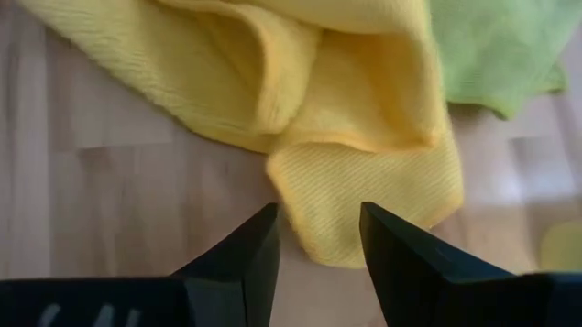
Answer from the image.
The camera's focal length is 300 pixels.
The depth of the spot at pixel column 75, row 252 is 0.106 m.
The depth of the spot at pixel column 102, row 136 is 0.116 m.
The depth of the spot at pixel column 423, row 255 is 0.066 m.
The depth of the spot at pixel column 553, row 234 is 0.167 m.
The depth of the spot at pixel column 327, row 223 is 0.126 m.
